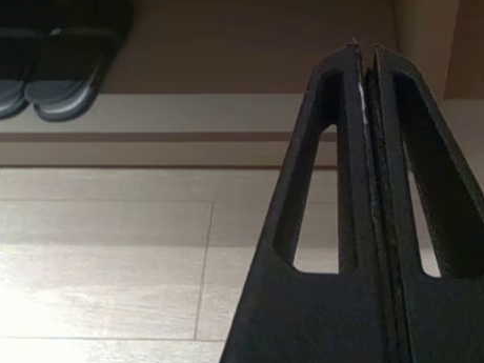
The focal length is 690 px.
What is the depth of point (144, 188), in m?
0.937
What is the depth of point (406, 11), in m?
0.899
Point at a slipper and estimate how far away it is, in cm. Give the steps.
Pixel: (84, 41)
Opposite edges: (48, 35), (109, 66)
Apparent size = sqrt((109 - 48)**2 + (66 - 35)**2) = 68 px
Physical size ~ 10.2 cm
Depth = focal length * physical size / apparent size = 690 * 10.2 / 68 = 103.5 cm
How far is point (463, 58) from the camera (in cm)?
110.4
